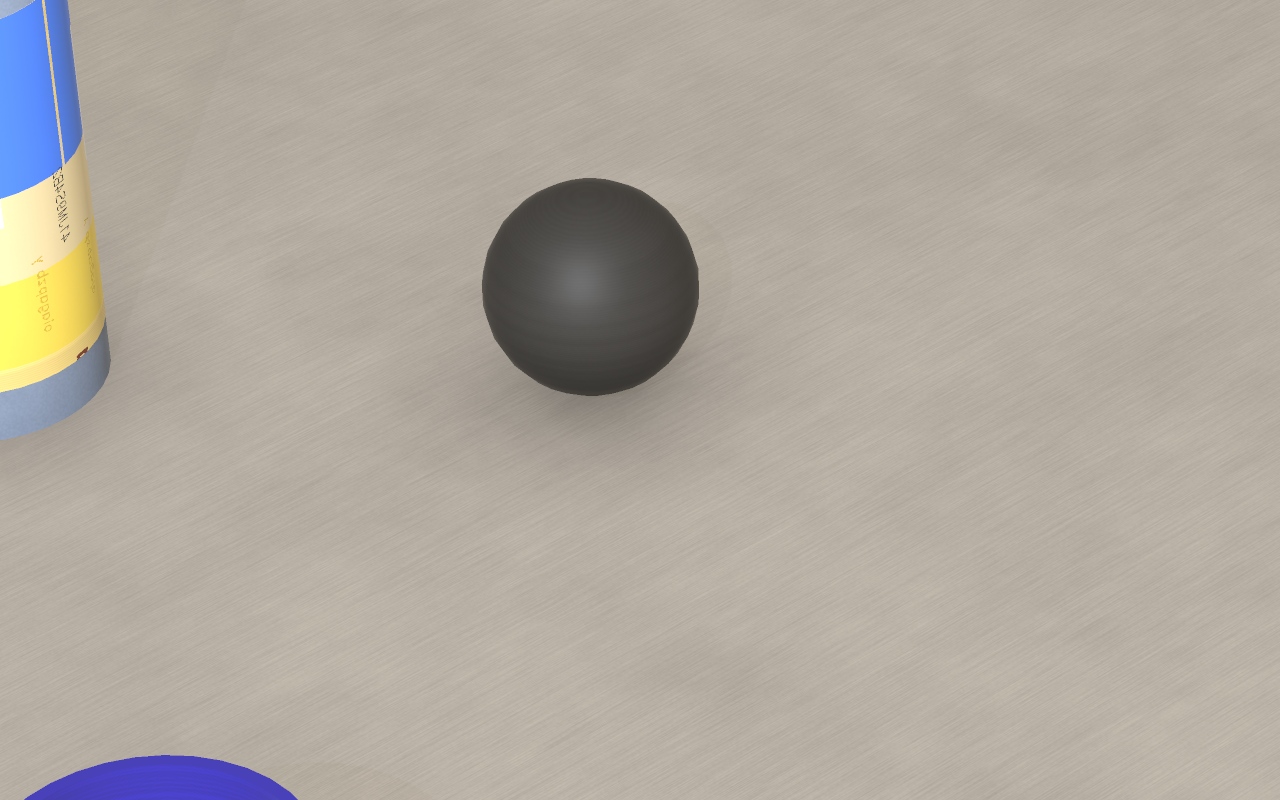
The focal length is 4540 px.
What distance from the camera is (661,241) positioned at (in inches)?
45.87

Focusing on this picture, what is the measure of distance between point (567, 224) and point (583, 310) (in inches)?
0.90

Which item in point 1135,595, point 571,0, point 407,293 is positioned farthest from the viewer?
point 571,0

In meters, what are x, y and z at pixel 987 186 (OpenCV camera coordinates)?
(0.097, -0.060, 1.270)

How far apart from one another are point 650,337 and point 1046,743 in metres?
0.164

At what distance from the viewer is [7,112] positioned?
1134 mm

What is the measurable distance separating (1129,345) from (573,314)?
0.154m

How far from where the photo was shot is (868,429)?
117.6 cm

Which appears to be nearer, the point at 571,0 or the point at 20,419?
the point at 20,419

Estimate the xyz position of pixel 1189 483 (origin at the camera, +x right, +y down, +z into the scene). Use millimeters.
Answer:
(140, 21, 1153)

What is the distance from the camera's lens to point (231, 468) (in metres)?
1.171

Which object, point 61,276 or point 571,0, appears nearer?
point 61,276

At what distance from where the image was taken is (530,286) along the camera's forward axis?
3.804ft

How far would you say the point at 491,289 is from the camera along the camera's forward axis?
3.843 feet

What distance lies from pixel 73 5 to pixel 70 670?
323 mm

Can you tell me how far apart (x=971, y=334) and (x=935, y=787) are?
0.187 meters

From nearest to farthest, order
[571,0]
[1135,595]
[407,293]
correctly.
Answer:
[1135,595]
[407,293]
[571,0]

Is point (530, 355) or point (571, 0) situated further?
point (571, 0)

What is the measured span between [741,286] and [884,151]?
0.079 metres

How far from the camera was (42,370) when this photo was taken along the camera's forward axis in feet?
3.868

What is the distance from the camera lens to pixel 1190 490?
1150mm

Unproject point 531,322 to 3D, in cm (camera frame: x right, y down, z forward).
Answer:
(-2.8, -2.0, 116.1)

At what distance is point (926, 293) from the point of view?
1227 millimetres
